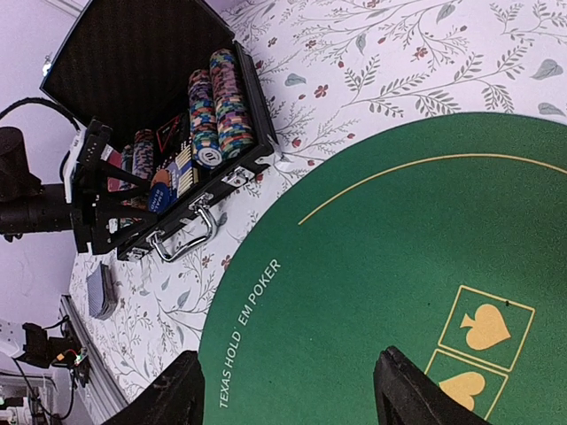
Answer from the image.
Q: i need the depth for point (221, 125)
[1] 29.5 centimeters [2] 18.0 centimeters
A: [1]
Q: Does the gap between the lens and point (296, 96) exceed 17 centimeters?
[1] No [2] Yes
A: [2]
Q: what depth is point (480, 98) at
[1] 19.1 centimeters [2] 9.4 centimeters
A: [1]
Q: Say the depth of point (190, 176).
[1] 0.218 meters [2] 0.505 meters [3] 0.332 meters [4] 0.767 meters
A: [3]
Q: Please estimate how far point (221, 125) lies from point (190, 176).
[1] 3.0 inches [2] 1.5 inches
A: [1]
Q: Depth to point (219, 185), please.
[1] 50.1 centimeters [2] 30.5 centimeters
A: [2]
